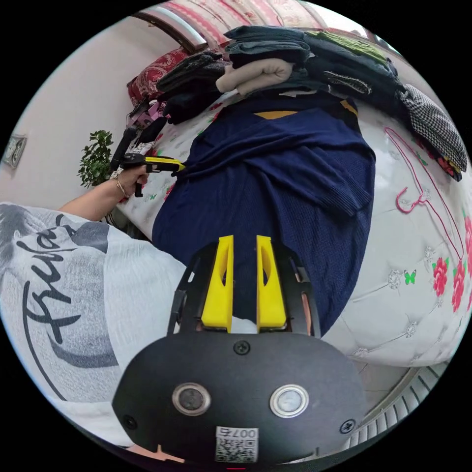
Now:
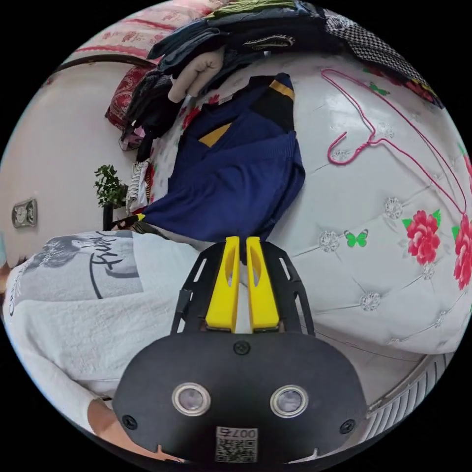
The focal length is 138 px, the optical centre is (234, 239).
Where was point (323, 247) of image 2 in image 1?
[390, 284]
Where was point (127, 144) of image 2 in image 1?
[134, 122]
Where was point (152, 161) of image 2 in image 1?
[156, 146]
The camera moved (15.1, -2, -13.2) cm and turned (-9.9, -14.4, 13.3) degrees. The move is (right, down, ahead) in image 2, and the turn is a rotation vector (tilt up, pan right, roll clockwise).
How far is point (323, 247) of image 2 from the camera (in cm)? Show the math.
Same point in image 1: (390, 284)
Lens distortion: too large to triangulate
Estimated depth ≈ 19.8 cm
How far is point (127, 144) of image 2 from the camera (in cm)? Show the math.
Same point in image 1: (134, 122)
Lens distortion: too large to triangulate
Estimated depth ≈ 101.8 cm
